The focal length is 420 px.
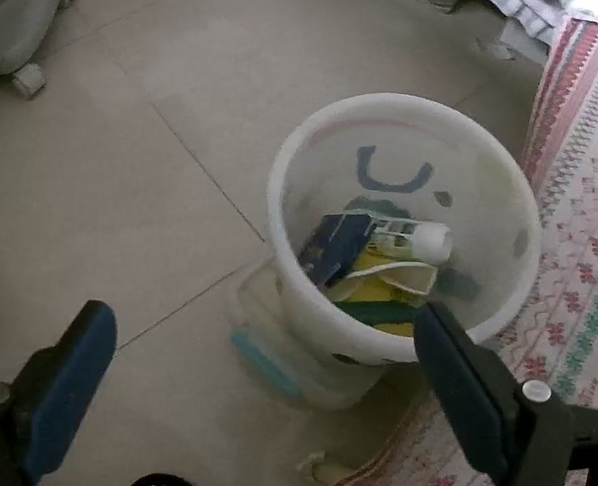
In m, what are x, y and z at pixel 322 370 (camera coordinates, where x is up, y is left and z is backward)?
(-0.120, -0.023, -0.378)

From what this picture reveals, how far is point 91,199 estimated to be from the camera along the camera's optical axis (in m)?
0.551

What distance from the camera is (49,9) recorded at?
2.027 ft

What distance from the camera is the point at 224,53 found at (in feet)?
2.271

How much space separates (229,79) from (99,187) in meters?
0.286

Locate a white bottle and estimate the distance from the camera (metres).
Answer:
[417, 236], 0.355 metres

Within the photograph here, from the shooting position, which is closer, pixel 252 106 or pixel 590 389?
pixel 590 389

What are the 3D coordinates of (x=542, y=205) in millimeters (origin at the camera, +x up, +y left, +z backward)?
(22, -178, -267)

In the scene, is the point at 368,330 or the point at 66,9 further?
the point at 66,9

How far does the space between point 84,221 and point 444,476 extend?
54.0 cm

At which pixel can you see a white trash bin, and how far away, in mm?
[519,204], 260 mm

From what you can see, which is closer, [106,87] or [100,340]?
[100,340]

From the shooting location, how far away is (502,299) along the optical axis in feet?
0.773

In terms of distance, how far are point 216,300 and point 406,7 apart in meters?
0.754

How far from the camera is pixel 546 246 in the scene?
9.54 inches

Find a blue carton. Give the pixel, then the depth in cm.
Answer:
(332, 245), 34.4 cm

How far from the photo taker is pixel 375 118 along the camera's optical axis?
11.66 inches

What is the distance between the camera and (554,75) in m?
0.346

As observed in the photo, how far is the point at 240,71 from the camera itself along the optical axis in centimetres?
67.8

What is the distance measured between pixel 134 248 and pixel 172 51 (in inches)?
15.39
